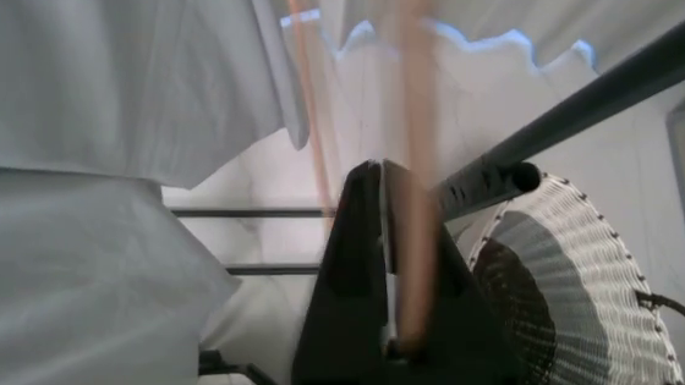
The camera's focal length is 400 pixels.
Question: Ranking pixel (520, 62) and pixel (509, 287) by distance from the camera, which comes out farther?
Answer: Pixel (520, 62) is the more distant one.

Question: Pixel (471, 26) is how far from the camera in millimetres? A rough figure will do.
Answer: Maybe 1125mm.

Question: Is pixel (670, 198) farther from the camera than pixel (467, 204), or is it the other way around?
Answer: Farther: pixel (670, 198)

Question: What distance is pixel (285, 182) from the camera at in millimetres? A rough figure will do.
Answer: Somewhere near 1046mm.

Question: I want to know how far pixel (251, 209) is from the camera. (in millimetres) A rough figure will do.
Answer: 1023mm from the camera.

